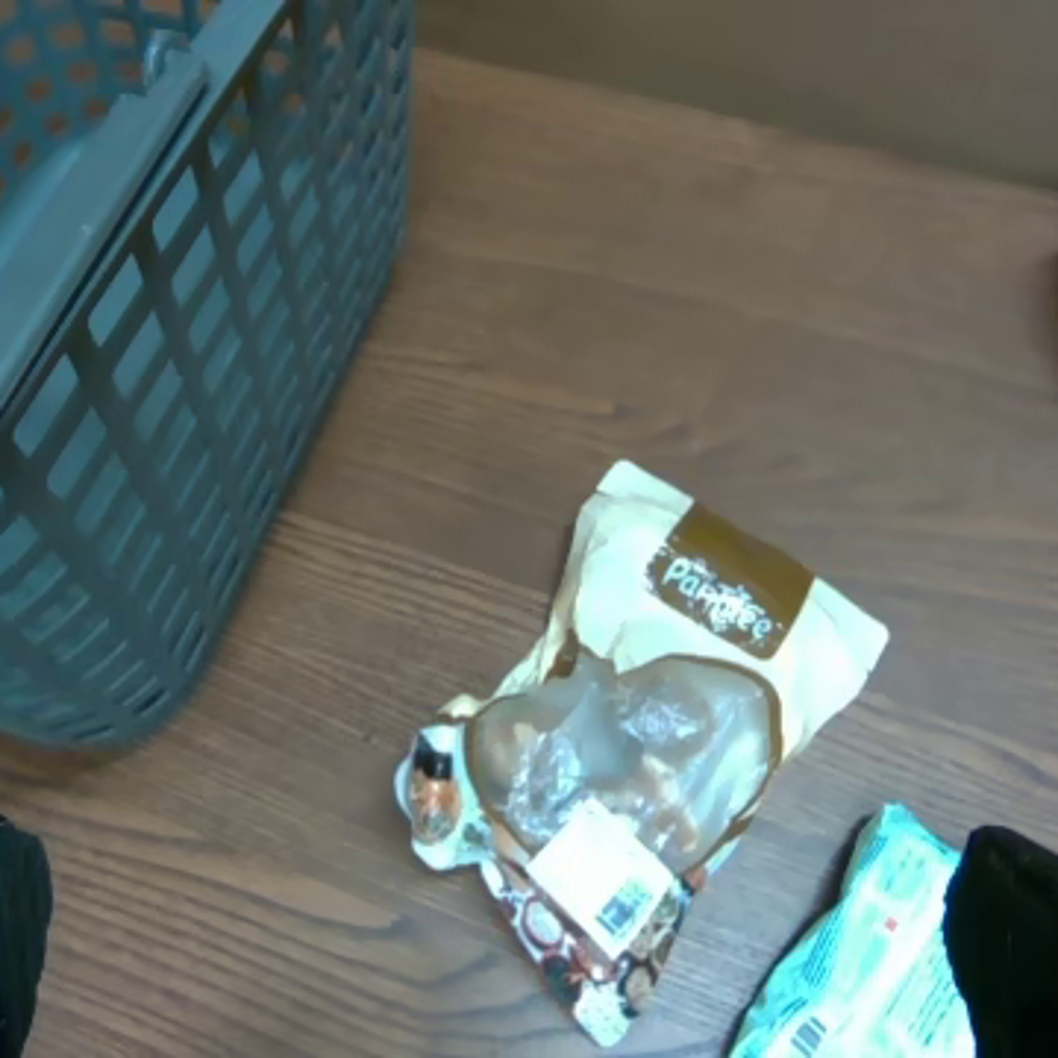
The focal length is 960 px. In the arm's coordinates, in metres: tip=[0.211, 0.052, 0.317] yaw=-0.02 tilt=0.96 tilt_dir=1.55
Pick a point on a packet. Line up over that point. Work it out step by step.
Packet: pixel (580, 783)
Where the gripper would land: (471, 1013)
Offset right in the image ~ 0.042 m
Offset up in the image ~ 0.083 m
Image right, in the arm's axes = (cos(yaw), sin(yaw)) = (cos(-0.02), sin(-0.02)) = (1.000, -0.020)
Image up, in the arm's axes = (-sin(yaw), cos(yaw)) = (0.020, 1.000)
Move = offset right * image right + offset up * image up = 0.042 * (1.000, -0.020) + 0.083 * (0.020, 1.000) = (0.044, 0.082) m
Target = tip + move = (0.211, 0.052) + (0.044, 0.082) = (0.255, 0.134) m
Length of the move = sqrt(0.044**2 + 0.082**2) = 0.093 m
Already lined up (within 0.02 m)? 0.093 >= 0.02, so no
